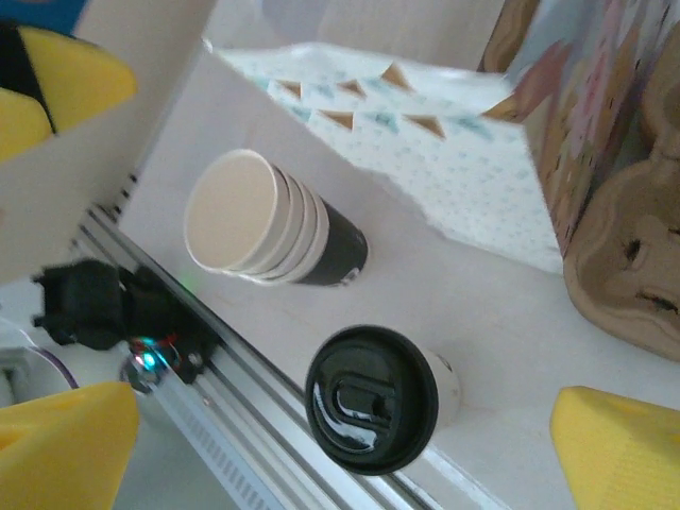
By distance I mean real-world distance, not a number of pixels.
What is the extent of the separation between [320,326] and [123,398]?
33.2 cm

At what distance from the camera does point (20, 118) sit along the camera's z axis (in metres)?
0.152

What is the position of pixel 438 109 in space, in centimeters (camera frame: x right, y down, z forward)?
(2.9, -4.3, 12.2)

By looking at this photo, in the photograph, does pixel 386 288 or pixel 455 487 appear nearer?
pixel 455 487

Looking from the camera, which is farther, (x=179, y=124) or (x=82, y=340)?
(x=179, y=124)

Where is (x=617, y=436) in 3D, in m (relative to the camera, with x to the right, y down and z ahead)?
(0.049, 0.032, 0.073)

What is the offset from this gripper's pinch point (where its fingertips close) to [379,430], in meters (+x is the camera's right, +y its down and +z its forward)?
(0.022, 0.065, 0.139)

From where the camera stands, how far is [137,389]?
0.536 metres

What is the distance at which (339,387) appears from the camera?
25.4 cm

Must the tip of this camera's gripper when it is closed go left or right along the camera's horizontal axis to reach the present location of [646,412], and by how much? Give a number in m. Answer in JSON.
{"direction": "right", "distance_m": 0.055}

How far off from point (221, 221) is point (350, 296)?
6.35 inches

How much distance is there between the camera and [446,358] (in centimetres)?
34.5

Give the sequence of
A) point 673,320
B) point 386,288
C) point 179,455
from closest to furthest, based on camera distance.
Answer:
point 673,320
point 386,288
point 179,455

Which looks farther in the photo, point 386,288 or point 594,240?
point 386,288

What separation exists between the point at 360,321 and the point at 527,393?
15.3 centimetres

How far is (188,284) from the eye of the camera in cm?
53.7

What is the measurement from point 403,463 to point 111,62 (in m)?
0.282

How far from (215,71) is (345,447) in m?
0.561

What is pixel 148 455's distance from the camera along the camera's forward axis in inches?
20.60

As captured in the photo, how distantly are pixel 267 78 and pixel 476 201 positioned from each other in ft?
0.382

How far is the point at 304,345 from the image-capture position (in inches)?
16.62

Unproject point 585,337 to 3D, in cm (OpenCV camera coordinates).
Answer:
(17.7, 5.9, 29.6)

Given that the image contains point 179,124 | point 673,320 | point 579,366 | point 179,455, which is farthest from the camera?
point 179,124

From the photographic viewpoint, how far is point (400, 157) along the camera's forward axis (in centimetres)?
19.1

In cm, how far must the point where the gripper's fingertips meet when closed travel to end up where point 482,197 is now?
13.5

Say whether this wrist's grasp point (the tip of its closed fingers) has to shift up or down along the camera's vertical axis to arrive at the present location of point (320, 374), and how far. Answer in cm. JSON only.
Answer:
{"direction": "down", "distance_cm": 4.2}

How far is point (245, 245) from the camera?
275mm
